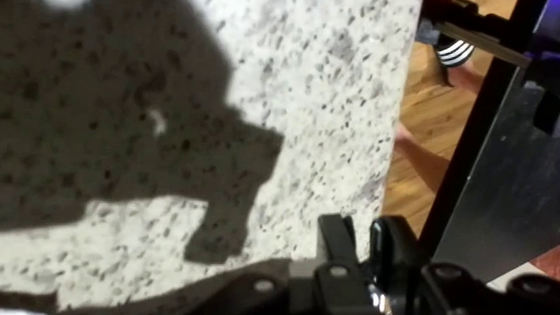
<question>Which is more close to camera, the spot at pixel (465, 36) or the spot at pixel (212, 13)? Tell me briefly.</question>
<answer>The spot at pixel (212, 13) sits closer.</answer>
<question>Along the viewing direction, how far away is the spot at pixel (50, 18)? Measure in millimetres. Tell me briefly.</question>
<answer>Estimated at 119 mm.</answer>
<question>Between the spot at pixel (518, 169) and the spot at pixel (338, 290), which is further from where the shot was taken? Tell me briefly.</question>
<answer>I think the spot at pixel (518, 169).</answer>
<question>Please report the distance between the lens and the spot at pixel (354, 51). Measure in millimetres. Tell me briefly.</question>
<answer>Estimated at 185 mm.</answer>
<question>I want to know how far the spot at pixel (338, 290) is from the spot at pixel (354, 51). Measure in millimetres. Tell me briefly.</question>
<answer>Straight line: 94 mm.</answer>
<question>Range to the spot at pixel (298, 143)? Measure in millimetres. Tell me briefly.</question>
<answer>Around 192 mm.</answer>
